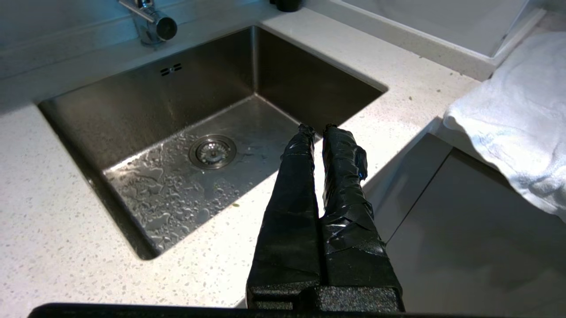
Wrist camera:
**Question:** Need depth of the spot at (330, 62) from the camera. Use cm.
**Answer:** Roughly 62.4 centimetres from the viewpoint.

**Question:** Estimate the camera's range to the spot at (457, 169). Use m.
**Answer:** 0.550 metres, roughly.

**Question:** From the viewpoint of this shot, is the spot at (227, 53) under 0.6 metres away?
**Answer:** No

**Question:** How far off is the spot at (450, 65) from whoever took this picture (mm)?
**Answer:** The camera is 600 millimetres from the spot at (450, 65).

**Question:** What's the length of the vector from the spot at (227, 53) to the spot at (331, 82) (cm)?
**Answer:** About 27.4 centimetres, straight-line.

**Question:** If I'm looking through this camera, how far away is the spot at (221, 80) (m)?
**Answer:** The camera is 0.750 metres from the spot at (221, 80).

